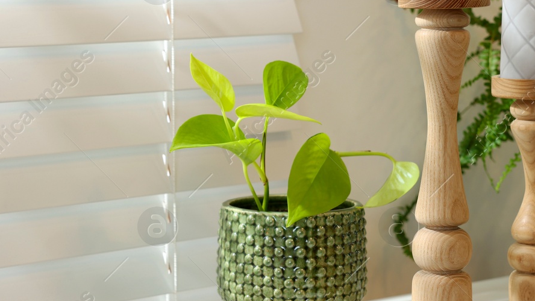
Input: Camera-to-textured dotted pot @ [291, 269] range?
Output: Looks like 119.6 centimeters.
